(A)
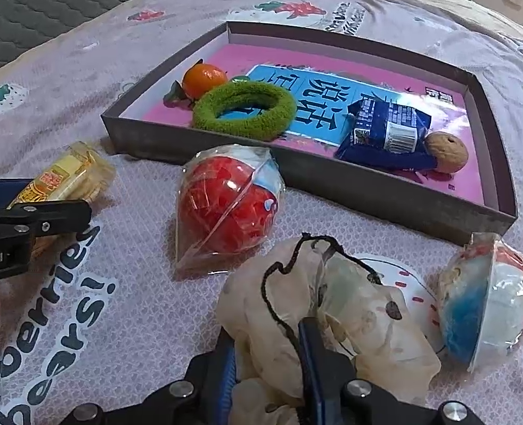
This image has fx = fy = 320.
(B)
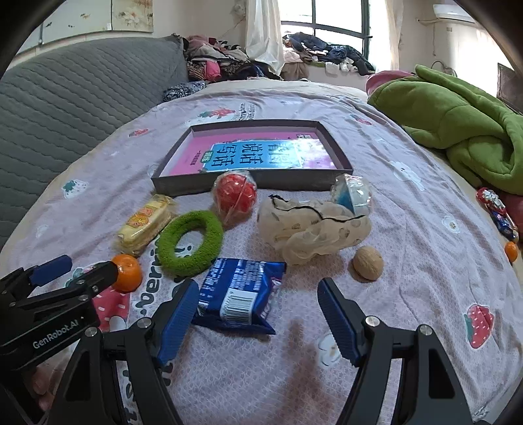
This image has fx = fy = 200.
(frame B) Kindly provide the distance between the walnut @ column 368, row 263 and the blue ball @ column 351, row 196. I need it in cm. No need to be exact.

around 7 cm

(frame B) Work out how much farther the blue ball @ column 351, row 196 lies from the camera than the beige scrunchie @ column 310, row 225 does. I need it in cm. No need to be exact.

around 4 cm

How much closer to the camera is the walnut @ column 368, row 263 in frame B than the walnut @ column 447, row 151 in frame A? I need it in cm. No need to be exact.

3 cm

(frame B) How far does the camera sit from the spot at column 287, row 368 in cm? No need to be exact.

around 12 cm

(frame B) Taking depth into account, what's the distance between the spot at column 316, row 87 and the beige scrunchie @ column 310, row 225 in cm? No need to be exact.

around 131 cm

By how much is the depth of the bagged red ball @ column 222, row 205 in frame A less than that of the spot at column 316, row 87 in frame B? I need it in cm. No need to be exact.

90 cm

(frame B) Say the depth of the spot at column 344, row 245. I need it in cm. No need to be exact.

around 14 cm

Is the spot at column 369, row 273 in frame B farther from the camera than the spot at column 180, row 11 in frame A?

no

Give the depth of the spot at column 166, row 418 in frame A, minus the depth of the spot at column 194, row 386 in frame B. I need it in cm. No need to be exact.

-5 cm

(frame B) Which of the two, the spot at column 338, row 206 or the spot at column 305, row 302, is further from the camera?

the spot at column 338, row 206

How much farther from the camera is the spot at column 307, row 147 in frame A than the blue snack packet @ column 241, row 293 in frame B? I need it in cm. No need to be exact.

9 cm

